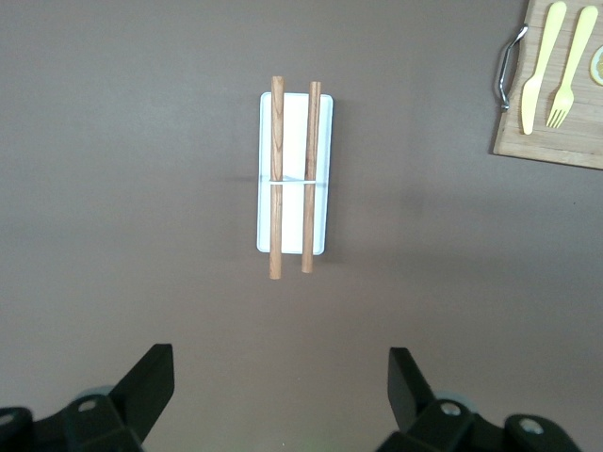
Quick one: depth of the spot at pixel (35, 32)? Approx. 0.521 m.
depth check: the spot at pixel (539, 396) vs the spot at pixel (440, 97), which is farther The spot at pixel (539, 396).
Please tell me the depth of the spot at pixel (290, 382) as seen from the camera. Approx. 0.631 m.
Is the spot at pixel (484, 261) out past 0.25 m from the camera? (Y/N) Y.
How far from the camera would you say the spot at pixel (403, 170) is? Approx. 0.555 m.
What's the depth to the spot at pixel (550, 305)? Approx. 0.596 m.
